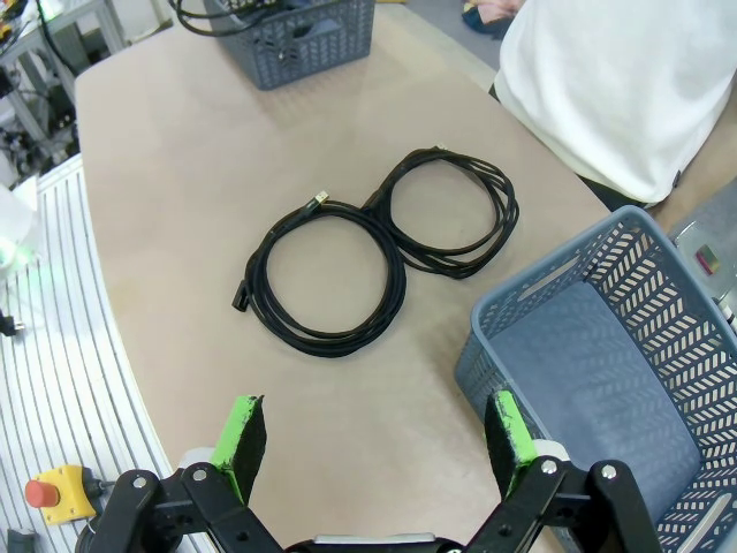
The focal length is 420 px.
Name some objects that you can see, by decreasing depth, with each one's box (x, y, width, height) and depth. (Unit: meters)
blue-gray plastic basket: [204, 0, 170, 90], 0.522 m
coiled black cable: [364, 147, 155, 132], 0.437 m
coiled black cable: [233, 192, 174, 165], 0.415 m
blue-gray plastic basket: [456, 207, 281, 346], 0.403 m
red emergency stop button: [25, 480, 35, 28], 0.344 m

